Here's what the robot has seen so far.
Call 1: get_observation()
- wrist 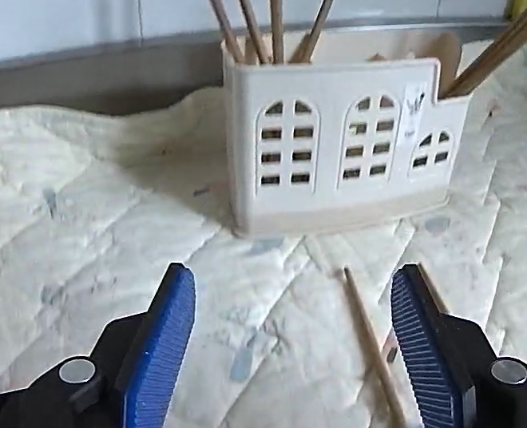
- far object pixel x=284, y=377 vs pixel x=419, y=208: pixel x=419, y=208
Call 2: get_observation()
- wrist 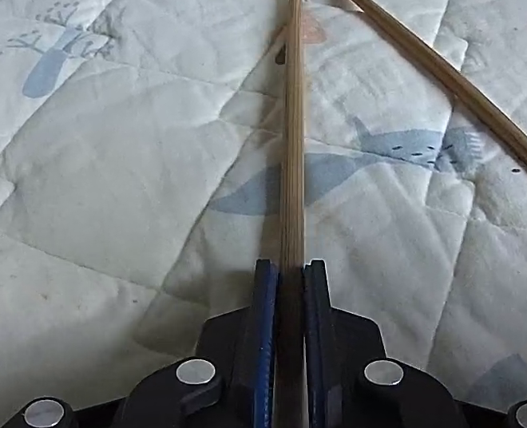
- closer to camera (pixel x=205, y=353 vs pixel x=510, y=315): pixel x=205, y=353
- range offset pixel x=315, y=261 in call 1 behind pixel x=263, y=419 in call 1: 10.3cm
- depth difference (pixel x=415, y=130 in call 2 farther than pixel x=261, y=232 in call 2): 2.3cm
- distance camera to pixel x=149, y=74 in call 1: 43.4cm
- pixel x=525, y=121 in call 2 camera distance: 16.9cm
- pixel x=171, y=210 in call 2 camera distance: 14.4cm
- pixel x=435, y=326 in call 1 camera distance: 9.6cm
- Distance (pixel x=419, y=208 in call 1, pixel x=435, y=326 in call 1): 33.3cm
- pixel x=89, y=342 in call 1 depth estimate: 30.5cm
